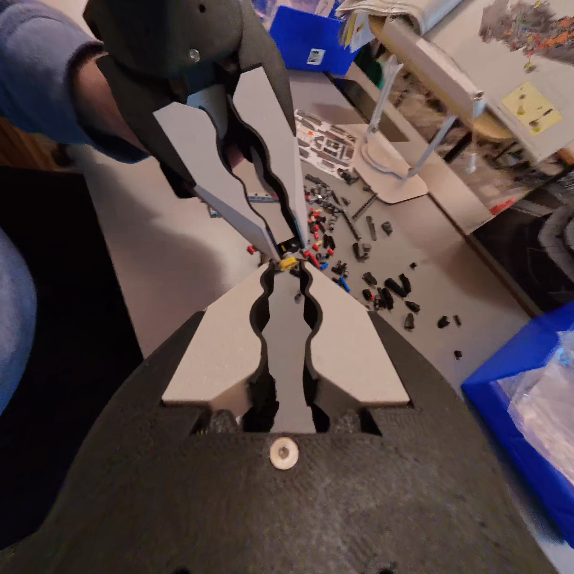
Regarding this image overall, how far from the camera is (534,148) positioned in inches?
12.26

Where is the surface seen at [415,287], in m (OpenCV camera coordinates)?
(0.201, 0.001, 0.378)

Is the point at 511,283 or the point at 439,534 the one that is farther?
the point at 511,283

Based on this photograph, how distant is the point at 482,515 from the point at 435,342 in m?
0.35

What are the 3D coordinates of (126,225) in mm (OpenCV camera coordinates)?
(-182, -70, 274)

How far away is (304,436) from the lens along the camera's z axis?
0.05m

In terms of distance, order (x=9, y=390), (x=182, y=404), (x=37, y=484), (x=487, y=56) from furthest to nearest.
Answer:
(x=487, y=56) → (x=37, y=484) → (x=9, y=390) → (x=182, y=404)

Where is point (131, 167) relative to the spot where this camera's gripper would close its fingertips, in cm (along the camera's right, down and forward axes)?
(-20.1, -14.0, 15.9)

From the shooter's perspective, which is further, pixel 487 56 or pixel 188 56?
pixel 487 56

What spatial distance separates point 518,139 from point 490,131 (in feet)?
0.12

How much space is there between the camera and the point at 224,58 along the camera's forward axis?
0.430 feet

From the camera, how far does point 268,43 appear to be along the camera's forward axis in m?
0.14

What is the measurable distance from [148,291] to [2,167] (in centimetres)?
30.7

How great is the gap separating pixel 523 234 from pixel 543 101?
0.728ft

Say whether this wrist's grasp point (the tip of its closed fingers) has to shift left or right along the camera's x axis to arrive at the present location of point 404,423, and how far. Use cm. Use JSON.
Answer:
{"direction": "right", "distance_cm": 2.8}

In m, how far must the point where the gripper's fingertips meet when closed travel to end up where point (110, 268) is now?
0.26

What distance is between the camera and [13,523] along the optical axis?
24.8 centimetres

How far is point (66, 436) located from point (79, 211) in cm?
26.8

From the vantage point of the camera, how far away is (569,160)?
3.715ft

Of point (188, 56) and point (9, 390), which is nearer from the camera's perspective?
point (188, 56)

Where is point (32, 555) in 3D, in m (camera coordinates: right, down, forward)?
(-0.042, 0.045, 0.040)

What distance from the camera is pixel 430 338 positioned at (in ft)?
1.11

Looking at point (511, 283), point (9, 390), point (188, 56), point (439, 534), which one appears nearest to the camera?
point (439, 534)

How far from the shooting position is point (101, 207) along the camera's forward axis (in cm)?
27.4

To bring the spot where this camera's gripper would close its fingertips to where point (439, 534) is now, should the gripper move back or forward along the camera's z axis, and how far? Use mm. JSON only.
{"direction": "back", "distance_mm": 113}

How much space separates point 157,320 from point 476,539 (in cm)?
25.5

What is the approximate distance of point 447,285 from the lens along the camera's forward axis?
0.41 meters
